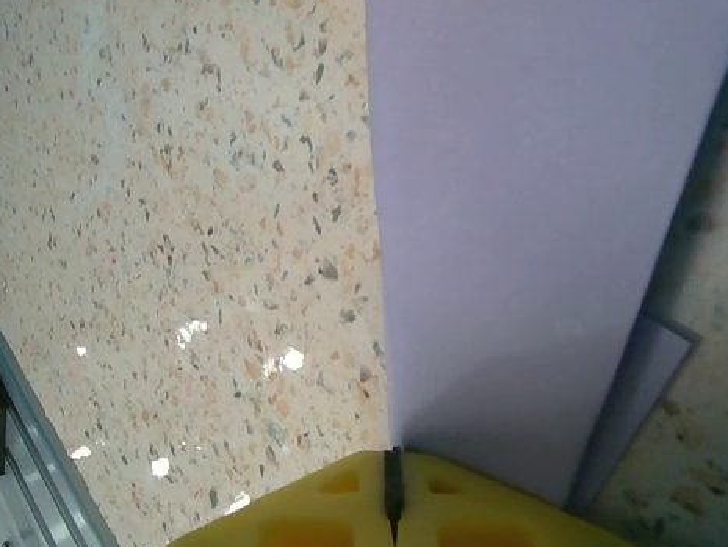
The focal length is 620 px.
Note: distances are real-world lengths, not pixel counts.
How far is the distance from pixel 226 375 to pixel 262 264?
0.030 m

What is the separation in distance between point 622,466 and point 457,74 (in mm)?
49

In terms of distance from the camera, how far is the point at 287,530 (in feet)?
0.232

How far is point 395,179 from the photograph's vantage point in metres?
0.077

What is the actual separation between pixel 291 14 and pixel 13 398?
22.0 cm

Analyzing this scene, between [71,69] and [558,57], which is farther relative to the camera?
[71,69]

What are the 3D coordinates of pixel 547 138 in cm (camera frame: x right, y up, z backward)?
(1.9, 1.4, -6.4)

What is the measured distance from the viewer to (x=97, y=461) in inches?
7.66

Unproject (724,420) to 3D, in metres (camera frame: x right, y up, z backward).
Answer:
(0.037, -0.015, -0.062)

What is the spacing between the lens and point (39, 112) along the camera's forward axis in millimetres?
182

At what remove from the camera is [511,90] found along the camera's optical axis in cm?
6.5

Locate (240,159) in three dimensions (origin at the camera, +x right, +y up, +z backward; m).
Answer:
(-0.023, 0.021, -0.114)

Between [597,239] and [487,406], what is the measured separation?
0.086 ft

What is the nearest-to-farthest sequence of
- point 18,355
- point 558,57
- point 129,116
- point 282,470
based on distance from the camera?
point 558,57
point 282,470
point 129,116
point 18,355

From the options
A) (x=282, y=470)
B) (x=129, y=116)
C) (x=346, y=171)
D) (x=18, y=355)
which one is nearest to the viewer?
(x=346, y=171)

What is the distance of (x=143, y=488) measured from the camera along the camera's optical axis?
173 mm

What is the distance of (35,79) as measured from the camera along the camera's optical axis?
180 millimetres

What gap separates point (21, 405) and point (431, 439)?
8.59 inches

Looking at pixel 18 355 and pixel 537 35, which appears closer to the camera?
pixel 537 35

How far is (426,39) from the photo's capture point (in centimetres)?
7.0

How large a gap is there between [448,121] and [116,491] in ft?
0.546

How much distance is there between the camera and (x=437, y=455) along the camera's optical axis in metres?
0.085

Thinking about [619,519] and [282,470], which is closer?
[619,519]
